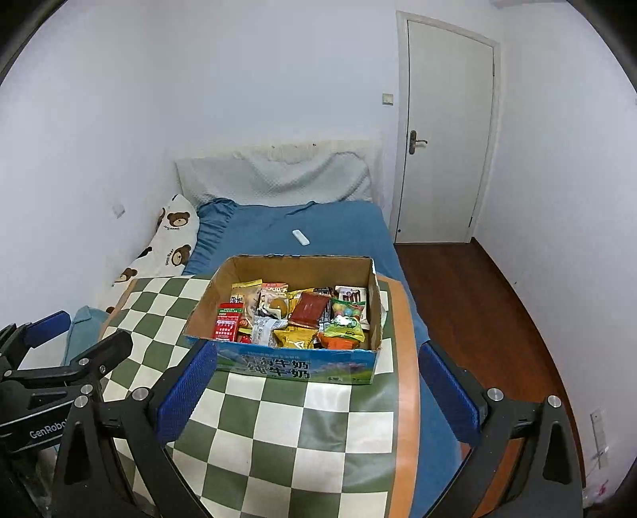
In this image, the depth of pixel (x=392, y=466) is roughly 11 in.
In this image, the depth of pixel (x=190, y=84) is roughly 48 in.
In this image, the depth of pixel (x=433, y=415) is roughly 14 in.
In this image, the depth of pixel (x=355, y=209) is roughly 65 in.
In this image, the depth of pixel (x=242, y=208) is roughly 69 in.
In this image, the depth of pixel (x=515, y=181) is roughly 54 in.
